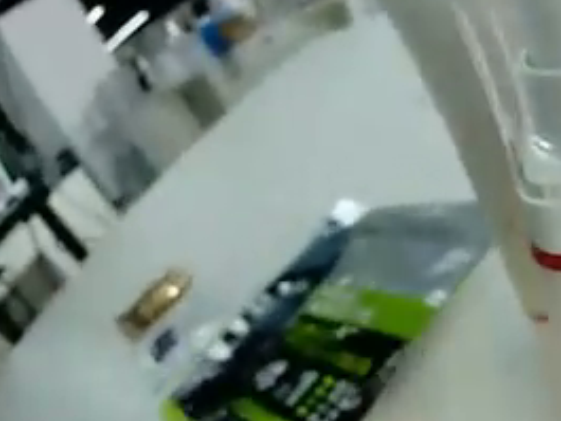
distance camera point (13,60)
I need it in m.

3.610

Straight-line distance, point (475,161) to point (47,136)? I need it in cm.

468.3

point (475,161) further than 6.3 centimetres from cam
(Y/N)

Y.

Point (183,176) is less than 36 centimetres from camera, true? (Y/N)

N.

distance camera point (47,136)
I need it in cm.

404.3

